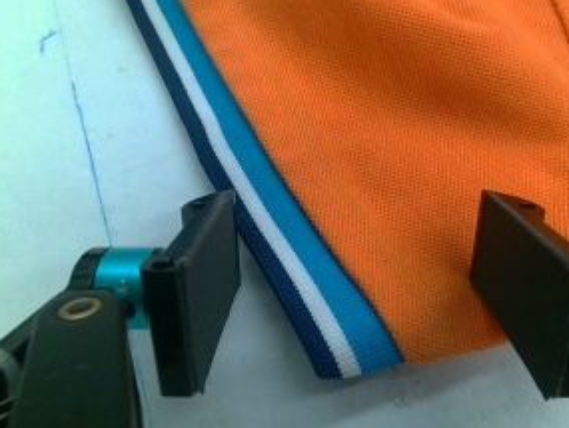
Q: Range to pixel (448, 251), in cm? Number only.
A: 10
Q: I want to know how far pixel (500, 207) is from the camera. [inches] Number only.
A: 3
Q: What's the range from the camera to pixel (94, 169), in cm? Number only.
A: 12
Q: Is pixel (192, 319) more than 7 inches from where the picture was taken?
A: No
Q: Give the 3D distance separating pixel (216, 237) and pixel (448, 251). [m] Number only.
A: 0.05
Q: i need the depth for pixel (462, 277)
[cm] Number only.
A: 9
